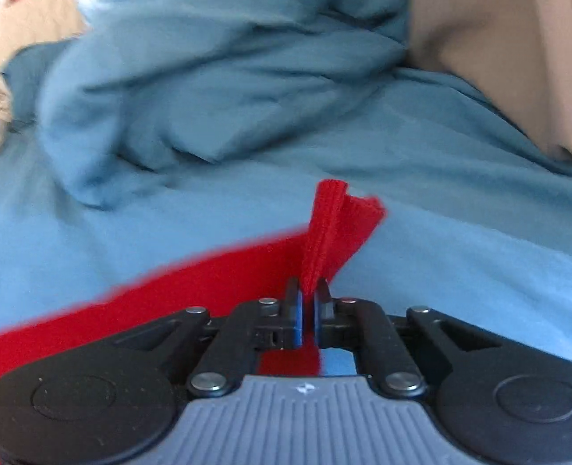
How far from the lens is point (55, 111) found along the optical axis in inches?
8.78

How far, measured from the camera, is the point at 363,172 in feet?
0.804

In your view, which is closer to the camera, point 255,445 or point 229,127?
point 255,445

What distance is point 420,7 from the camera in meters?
0.368

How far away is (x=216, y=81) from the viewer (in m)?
0.260

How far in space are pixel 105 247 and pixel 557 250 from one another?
0.307m

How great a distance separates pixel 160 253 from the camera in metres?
0.210

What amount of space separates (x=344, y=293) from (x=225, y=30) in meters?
0.242

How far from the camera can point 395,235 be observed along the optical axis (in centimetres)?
18.4

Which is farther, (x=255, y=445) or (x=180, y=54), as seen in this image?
(x=180, y=54)

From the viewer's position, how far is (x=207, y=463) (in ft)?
0.134

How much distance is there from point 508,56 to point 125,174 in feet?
1.301

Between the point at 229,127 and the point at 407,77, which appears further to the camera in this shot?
the point at 407,77

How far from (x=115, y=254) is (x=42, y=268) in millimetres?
89

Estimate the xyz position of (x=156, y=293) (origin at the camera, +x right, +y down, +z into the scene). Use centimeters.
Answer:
(-6.0, 2.8, 14.2)

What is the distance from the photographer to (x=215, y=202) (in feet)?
0.798

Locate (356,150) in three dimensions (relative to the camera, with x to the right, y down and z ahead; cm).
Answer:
(6.1, -7.1, 27.3)

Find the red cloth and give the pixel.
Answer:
(327, 231)
